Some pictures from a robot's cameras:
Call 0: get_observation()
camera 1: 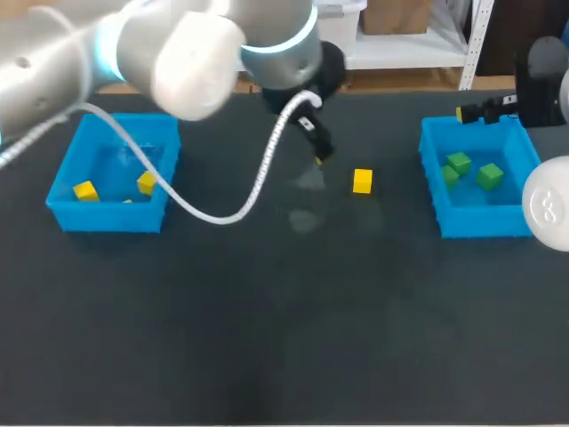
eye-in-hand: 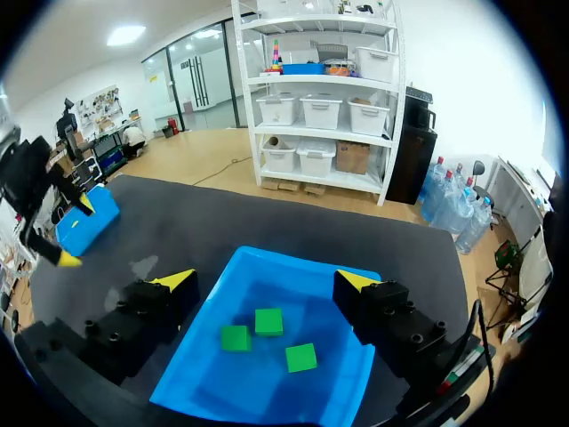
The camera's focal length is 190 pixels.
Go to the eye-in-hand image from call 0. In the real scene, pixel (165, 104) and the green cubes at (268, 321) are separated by 4572 millimetres, point to point.
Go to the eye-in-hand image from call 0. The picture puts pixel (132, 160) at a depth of 2855 millimetres.
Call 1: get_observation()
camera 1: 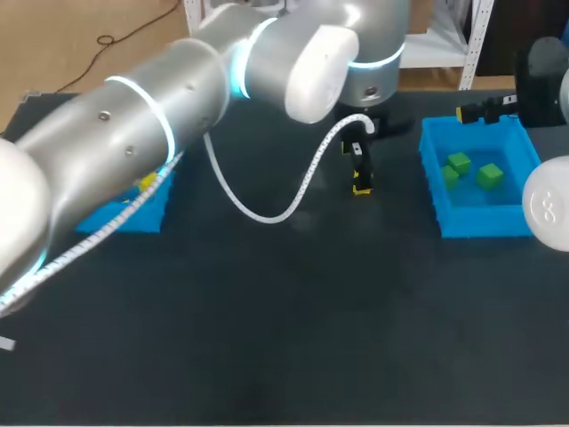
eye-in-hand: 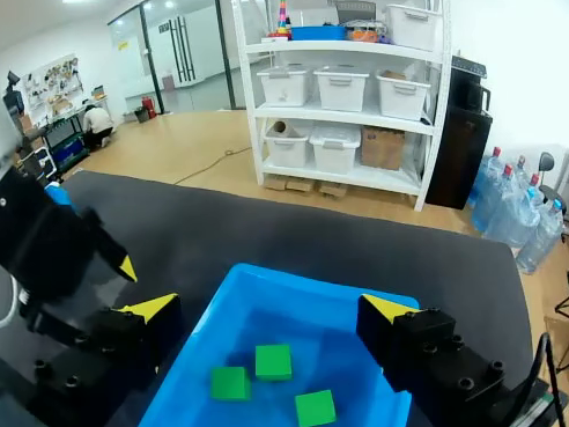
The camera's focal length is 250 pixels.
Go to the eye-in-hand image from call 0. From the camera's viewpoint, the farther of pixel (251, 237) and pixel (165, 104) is pixel (165, 104).
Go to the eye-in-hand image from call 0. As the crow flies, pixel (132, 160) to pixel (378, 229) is 4028 millimetres.
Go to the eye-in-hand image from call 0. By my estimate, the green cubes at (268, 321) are 178 millimetres from the camera.
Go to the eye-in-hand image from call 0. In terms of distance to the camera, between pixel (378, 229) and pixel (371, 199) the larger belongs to pixel (371, 199).
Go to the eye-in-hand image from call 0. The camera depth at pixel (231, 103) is 2987 millimetres.
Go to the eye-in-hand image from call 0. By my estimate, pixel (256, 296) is 233 millimetres from the camera.
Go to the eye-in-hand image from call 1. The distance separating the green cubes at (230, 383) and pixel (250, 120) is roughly 1483 millimetres.
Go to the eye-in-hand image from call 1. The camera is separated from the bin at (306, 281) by 201 millimetres.
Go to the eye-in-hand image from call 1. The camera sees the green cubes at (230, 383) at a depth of 167 millimetres.
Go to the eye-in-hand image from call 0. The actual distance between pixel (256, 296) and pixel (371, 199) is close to 1456 millimetres.
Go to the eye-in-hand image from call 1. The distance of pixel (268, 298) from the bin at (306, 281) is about 47 millimetres.
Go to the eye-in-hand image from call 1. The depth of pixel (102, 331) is 59 millimetres.
